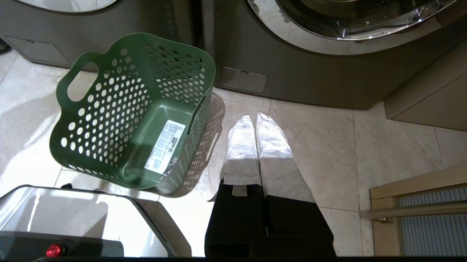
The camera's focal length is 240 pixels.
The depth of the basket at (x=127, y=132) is 776 mm.
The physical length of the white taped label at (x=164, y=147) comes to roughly 191 mm.
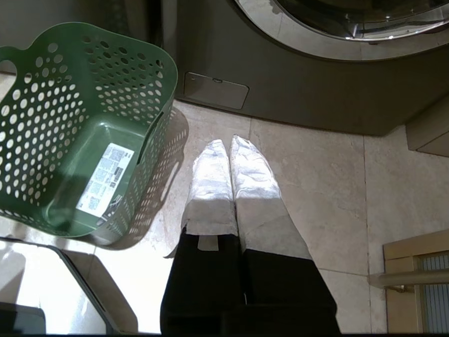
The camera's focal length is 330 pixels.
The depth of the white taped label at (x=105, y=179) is 838 mm.
